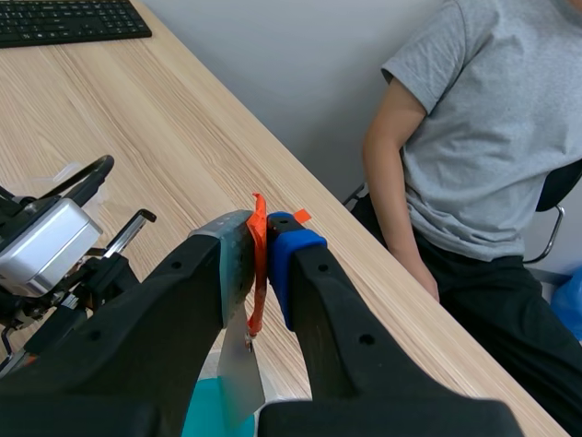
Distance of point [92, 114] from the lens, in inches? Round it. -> 21
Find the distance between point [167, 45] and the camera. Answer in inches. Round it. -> 28
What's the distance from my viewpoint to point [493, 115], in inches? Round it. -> 27
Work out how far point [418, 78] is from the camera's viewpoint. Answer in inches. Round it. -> 28
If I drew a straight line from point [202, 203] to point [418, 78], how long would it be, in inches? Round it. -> 20
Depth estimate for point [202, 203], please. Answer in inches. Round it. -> 20
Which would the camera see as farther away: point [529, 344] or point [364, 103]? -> point [364, 103]
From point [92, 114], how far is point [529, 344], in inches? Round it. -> 34
